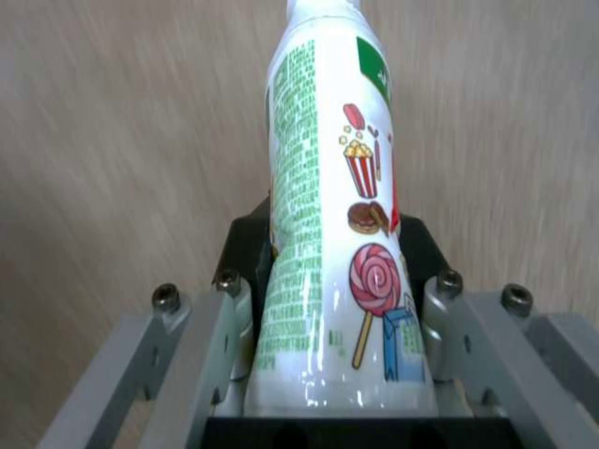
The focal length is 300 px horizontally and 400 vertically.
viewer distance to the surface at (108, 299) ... 0.16 meters.
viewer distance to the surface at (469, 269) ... 0.18 meters.
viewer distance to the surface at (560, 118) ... 0.25 meters.
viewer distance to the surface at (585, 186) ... 0.22 meters.
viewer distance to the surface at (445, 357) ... 0.09 meters.
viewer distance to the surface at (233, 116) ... 0.22 meters.
